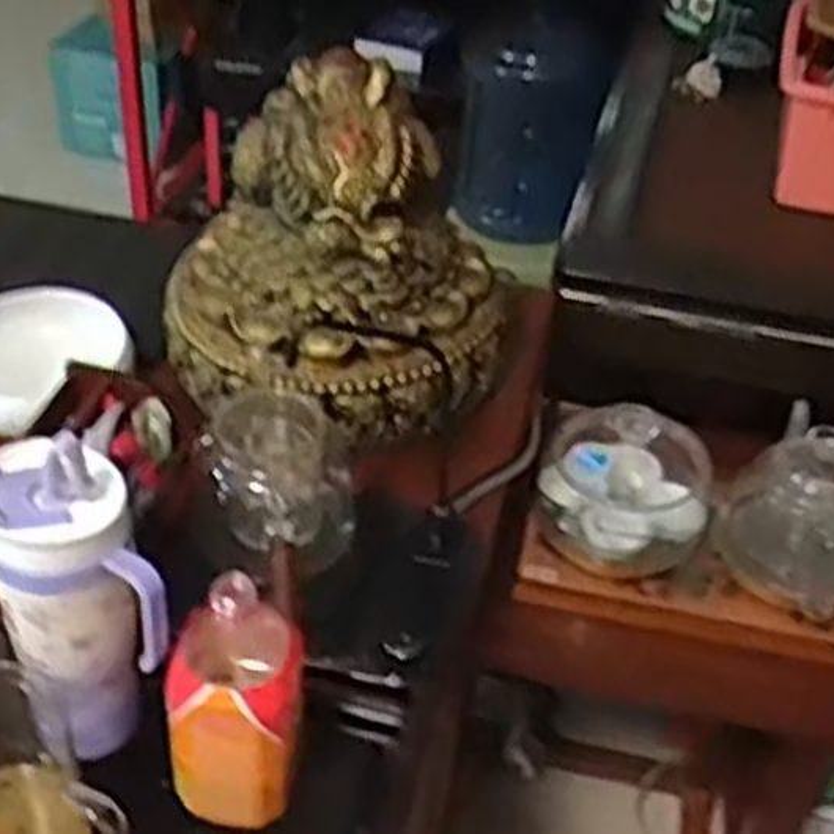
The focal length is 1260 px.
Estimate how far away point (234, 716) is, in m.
0.838
